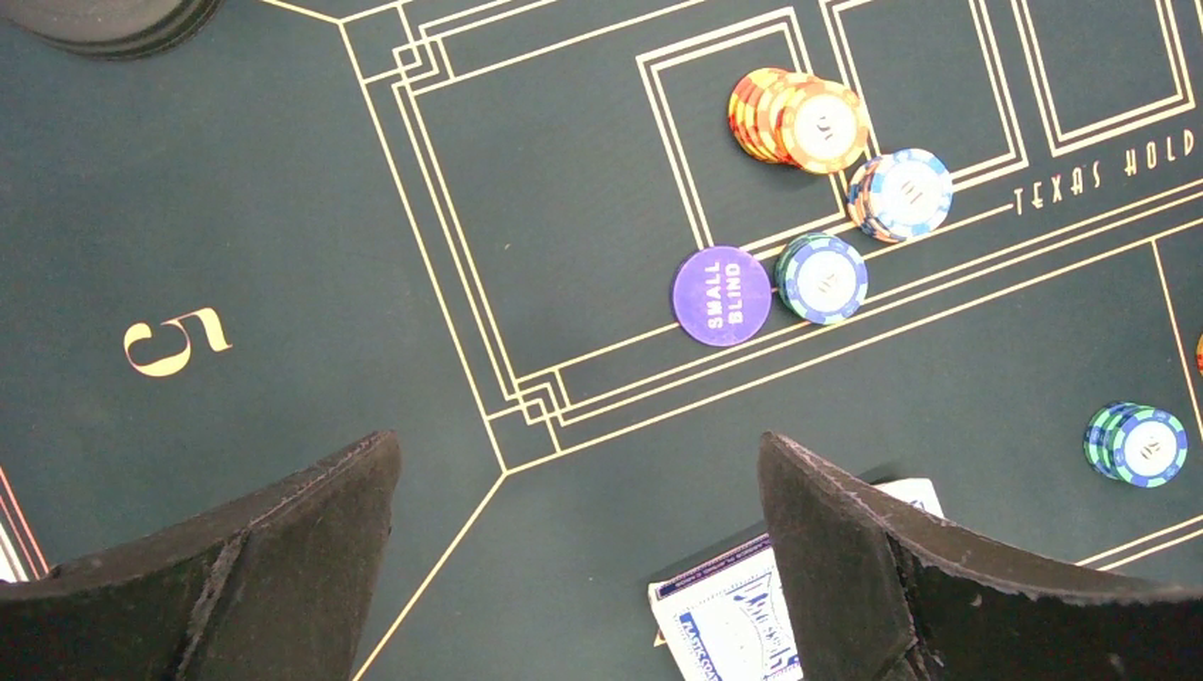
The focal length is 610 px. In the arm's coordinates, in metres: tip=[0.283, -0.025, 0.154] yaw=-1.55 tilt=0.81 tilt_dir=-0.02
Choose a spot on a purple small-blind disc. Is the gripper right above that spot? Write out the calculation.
Purple small-blind disc: pixel (719, 287)
Going straight down, the gripper lands at: (576, 388)
Error right in the picture ≈ 0.067 m
Error up in the picture ≈ 0.048 m
Picture right, in the arm's axes = (cos(yaw), sin(yaw)) = (cos(-1.55), sin(-1.55)) = (0.021, -1.000)
Picture up, in the arm's axes = (-sin(yaw), cos(yaw)) = (1.000, 0.021)
Move = error right * picture right + error up * picture up = 0.067 * (0.021, -1.000) + 0.048 * (1.000, 0.021) = (0.049, -0.066) m
Goal = tip + move = (0.283, -0.025) + (0.049, -0.066) = (0.332, -0.091) m
Length of the move = sqrt(0.049^2 + (-0.066)^2) = 0.082 m
Lined up (within 0.02 m)? 0.082 >= 0.02, so no
